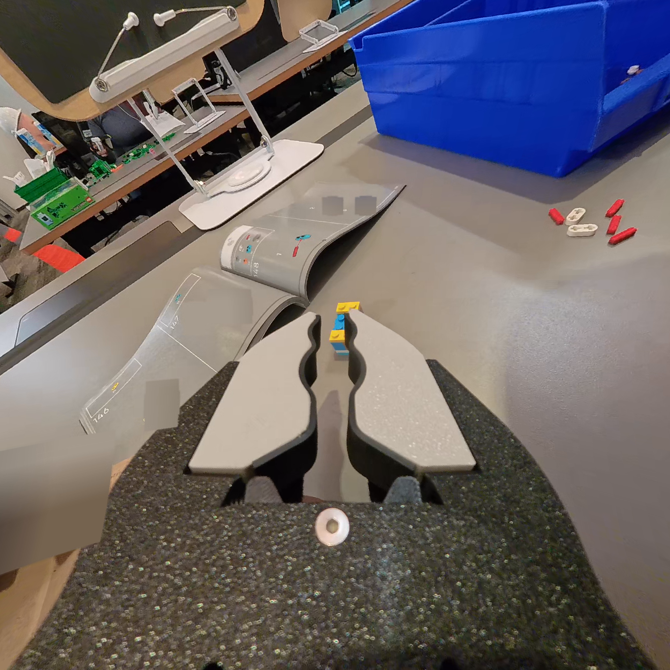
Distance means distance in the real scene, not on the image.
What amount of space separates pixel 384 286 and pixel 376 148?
0.849 feet

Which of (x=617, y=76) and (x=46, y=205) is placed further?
(x=46, y=205)

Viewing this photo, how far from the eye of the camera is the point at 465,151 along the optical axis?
29.3 cm

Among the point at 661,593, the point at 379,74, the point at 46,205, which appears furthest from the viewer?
the point at 46,205

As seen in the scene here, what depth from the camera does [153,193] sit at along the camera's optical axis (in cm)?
148.9

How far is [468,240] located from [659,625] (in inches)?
8.49

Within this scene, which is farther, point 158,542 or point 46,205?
point 46,205

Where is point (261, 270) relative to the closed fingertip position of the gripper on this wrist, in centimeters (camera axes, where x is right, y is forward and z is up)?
(-6.6, 11.2, 5.0)

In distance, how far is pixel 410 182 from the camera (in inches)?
11.87

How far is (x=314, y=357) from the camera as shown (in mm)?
102

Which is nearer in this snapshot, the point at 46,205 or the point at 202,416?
the point at 202,416

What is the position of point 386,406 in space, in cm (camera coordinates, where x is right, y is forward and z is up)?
(1.4, 7.8, -2.0)

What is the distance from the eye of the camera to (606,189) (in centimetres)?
21.0

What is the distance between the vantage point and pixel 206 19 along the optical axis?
0.352 metres

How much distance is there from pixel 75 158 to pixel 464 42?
3.666m

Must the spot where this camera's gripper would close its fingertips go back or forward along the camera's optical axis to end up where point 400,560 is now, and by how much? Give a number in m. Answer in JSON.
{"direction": "back", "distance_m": 0.099}

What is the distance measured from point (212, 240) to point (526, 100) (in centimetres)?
34.6

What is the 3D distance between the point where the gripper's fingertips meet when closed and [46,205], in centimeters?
164.6

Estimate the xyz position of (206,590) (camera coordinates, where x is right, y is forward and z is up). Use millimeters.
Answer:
(-19, 43, -39)

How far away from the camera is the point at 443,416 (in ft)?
0.247

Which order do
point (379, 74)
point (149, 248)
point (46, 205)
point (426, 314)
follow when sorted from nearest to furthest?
1. point (426, 314)
2. point (379, 74)
3. point (149, 248)
4. point (46, 205)

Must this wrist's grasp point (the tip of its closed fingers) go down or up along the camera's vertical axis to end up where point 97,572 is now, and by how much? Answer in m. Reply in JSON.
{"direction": "down", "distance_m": 0.049}

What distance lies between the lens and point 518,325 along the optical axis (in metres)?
0.170

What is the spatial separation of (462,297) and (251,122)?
204.5 cm

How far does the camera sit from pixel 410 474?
6.3 centimetres

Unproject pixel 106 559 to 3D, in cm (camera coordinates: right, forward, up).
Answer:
(-4.0, 4.9, -3.9)
